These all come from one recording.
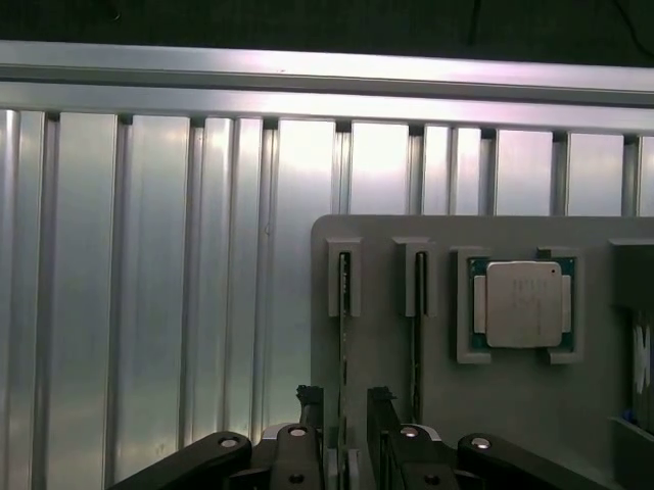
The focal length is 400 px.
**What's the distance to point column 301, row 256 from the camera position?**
0.217 m

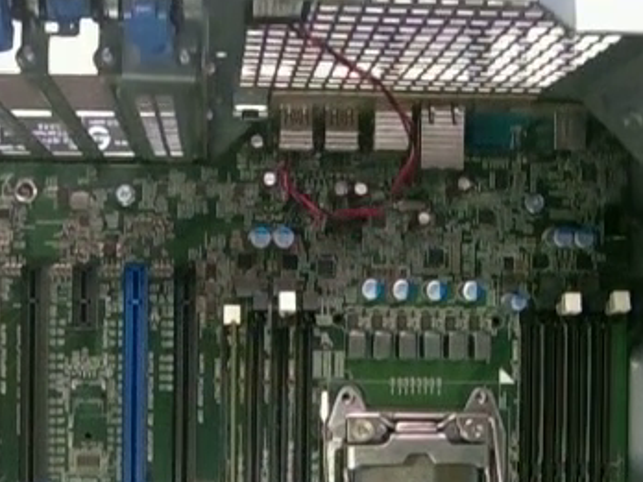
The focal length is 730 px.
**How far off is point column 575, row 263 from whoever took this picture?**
0.325 m

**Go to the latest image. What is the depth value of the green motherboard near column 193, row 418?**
0.291 m

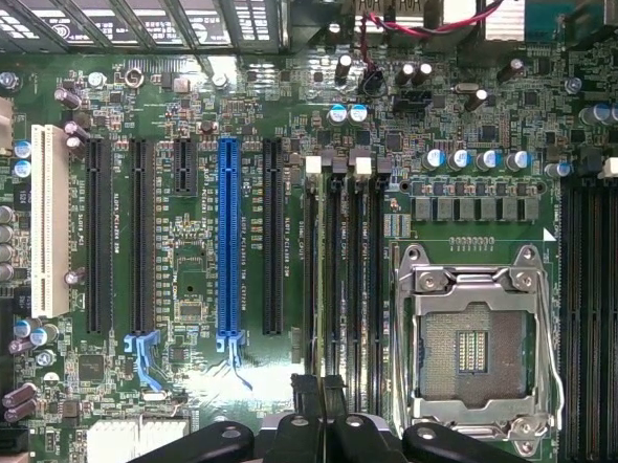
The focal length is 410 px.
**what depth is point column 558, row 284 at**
0.204 m

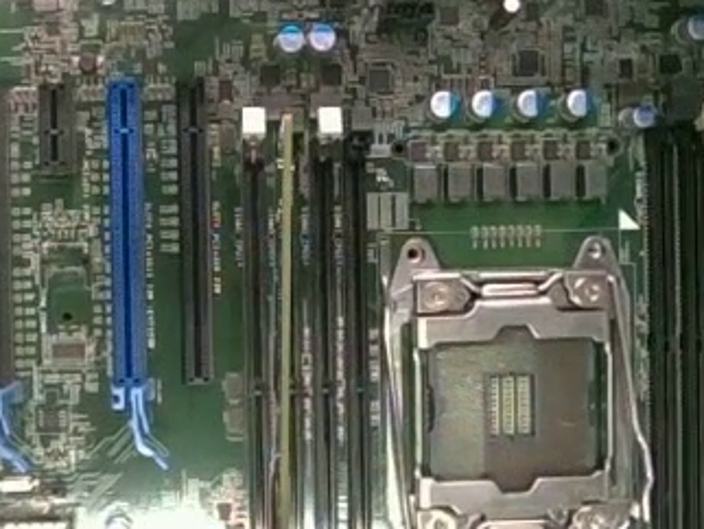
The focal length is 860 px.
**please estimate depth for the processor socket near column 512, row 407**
0.275 m

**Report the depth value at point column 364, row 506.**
0.270 m

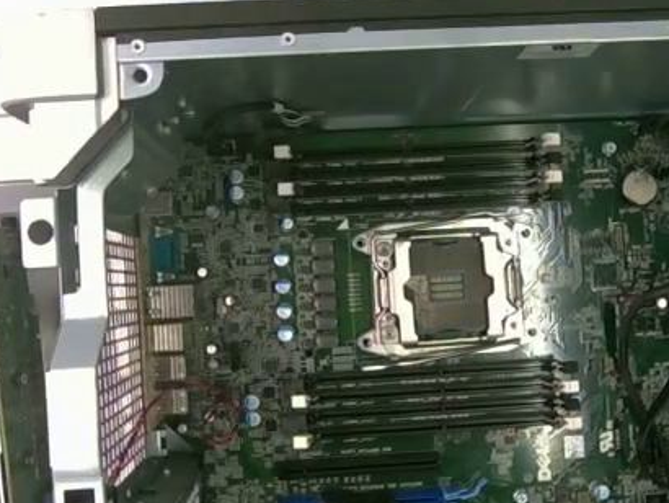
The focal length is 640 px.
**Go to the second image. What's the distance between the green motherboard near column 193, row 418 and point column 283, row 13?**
0.177 m

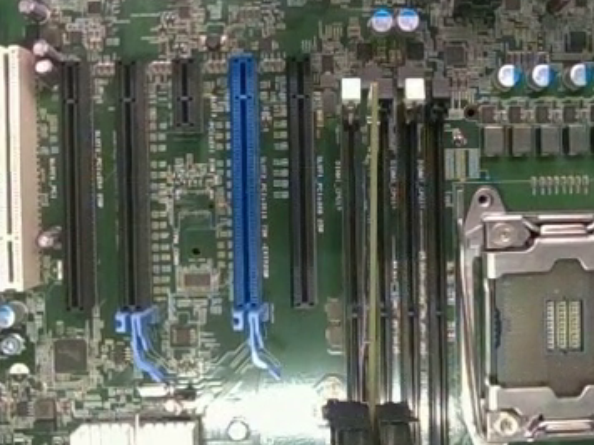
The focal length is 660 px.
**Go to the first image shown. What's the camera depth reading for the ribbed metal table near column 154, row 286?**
0.218 m

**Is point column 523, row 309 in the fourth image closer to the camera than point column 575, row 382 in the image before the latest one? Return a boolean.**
True

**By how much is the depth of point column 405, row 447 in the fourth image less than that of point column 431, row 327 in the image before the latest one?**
0.088 m

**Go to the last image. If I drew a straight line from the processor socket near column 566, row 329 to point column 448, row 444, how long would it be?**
0.062 m

